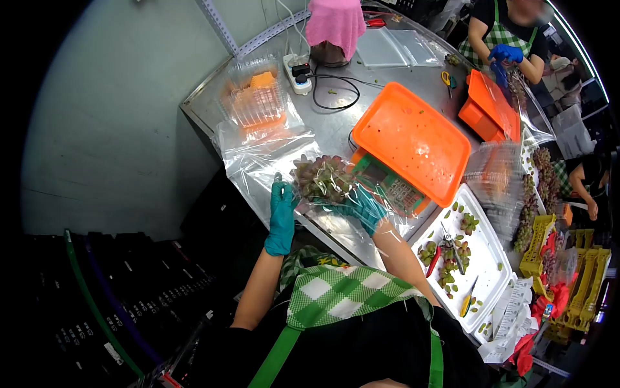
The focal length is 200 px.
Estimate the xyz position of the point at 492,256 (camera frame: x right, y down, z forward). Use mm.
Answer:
(641, 217, 522)

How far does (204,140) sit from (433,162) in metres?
0.927

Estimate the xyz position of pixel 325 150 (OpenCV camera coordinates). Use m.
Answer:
(0.007, -0.134, 0.541)

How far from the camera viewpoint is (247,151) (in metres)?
0.510

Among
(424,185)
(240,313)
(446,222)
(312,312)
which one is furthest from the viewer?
(446,222)

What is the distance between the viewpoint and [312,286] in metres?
0.231

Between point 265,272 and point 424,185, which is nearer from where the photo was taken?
point 265,272

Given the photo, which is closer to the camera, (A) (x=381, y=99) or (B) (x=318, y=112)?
(A) (x=381, y=99)

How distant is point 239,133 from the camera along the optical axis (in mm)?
548

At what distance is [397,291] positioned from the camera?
0.713 feet

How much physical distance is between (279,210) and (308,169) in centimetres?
10.7

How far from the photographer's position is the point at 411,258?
0.347 metres

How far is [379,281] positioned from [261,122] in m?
0.497

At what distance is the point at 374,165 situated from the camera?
1.556ft

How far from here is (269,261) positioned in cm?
35.6

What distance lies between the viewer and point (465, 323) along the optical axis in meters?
0.467

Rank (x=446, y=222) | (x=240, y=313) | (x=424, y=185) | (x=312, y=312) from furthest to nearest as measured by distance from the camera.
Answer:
(x=446, y=222) > (x=424, y=185) > (x=240, y=313) > (x=312, y=312)

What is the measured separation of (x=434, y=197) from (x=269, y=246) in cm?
38.7

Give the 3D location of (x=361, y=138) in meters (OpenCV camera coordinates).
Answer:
(0.085, -0.135, 0.423)

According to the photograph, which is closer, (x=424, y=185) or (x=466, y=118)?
(x=424, y=185)

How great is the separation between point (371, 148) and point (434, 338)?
38.1cm

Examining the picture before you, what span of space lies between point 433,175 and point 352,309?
1.268ft

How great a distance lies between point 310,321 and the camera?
181 mm
